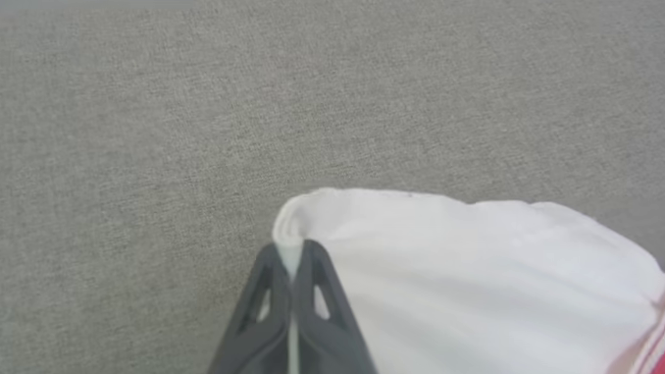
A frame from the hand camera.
From the camera's viewpoint, is pixel (25, 212) closer in than pixel (543, 119)?
Options: Yes | No
Yes
Depth estimate for pixel (16, 39), please.
Options: 25.4 cm | 6.1 cm | 12.4 cm
25.4 cm
Depth estimate for pixel (142, 295), please.
Options: 19.4 cm | 9.8 cm
19.4 cm
Need depth of pixel (180, 350) from the camera.
Options: 18.6 cm | 31.4 cm | 52.9 cm
18.6 cm
Camera distance of pixel (195, 239)?
Options: 14.1 cm | 20.8 cm | 9.5 cm | 30.9 cm
20.8 cm
Could you tell me how far apart pixel (543, 119) and pixel (331, 168) really are?
Options: 12.6 cm | 18.8 cm
12.6 cm
Camera distance of pixel (331, 168)?
Options: 13.8 cm | 8.1 cm | 40.2 cm | 23.5 cm
23.5 cm
